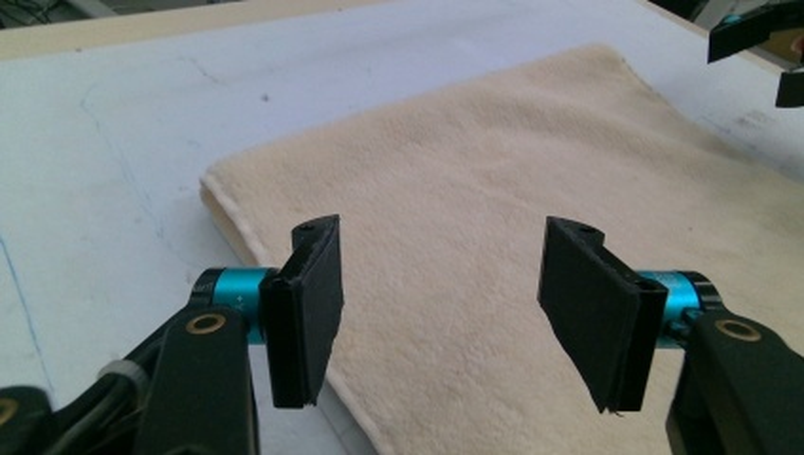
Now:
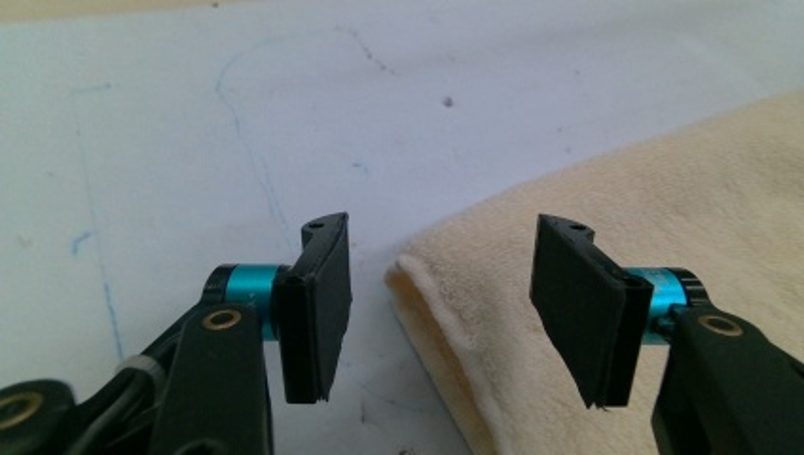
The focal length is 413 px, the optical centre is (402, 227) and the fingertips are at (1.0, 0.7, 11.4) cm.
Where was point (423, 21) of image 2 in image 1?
[250, 47]
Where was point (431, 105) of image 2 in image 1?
[252, 101]
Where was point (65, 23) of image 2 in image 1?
out of view
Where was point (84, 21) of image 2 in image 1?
out of view
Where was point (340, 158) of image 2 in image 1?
[178, 139]
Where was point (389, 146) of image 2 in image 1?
[217, 129]
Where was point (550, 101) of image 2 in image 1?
[345, 89]
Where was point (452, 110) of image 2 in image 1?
[268, 103]
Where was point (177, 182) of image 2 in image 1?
[50, 165]
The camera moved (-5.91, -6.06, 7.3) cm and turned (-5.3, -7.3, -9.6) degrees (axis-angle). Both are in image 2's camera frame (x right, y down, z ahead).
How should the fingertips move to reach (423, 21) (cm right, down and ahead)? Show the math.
In image 1: (250, 47)
Lens distortion: small
Without the rotation = (250, 47) rotated by (5.3, 7.3, 9.6) degrees = (337, -13)
Disparity in x = 337 - 423 = -86 px
Pixels from centre = 337 - 402 = -65 px
Depth = (focal length × move right - pixels from centre × move ahead) / disparity = (413 × (-5.91) - (-65) × 7.3) / (-86) = (-2440.83 - (-474.5)) / (-86) = -1966.33 / (-86) = 22.9 cm
Right of the camera = (x - centre x) × depth / focal length = (423 - 402) × 22.9 / 413 = 1.2 cm
Down from the camera = (y - centre y) × depth / focal length = (21 - 227) × 22.9 / 413 = -11.4 cm
From the fingertips = (right, down, depth) - fingertips = (1.2, -11.4, 22.9) - (1.0, 0.7, 11.4) = (0.2, -12.1, 11.5) cm
Between the fingers? no
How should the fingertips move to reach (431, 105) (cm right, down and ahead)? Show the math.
In image 1: (252, 101)
Lens distortion: small
Without the rotation = (252, 101) rotated by (5.3, 7.3, 9.6) degrees = (331, 44)
Disparity in x = 331 - 431 = -100 px
Pixels from centre = 331 - 402 = -71 px
Depth = (focal length × move right - pixels from centre × move ahead) / disparity = (413 × (-5.91) - (-71) × 7.3) / (-100) = (-2440.83 - (-518.3)) / (-100) = -1922.53 / (-100) = 19.2 cm
Right of the camera = (x - centre x) × depth / focal length = (431 - 402) × 19.2 / 413 = 1.3 cm
Down from the camera = (y - centre y) × depth / focal length = (105 - 227) × 19.2 / 413 = -5.7 cm
From the fingertips = (right, down, depth) - fingertips = (1.3, -5.7, 19.2) - (1.0, 0.7, 11.4) = (0.3, -6.4, 7.8) cm
Between the fingers? no
